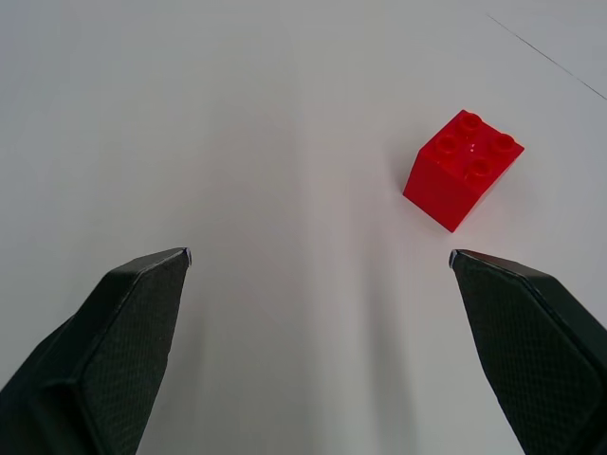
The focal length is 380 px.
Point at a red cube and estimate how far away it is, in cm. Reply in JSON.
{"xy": [463, 168], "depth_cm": 14.6}
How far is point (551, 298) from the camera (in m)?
0.066
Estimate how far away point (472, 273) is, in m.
0.090
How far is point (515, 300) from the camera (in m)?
0.072
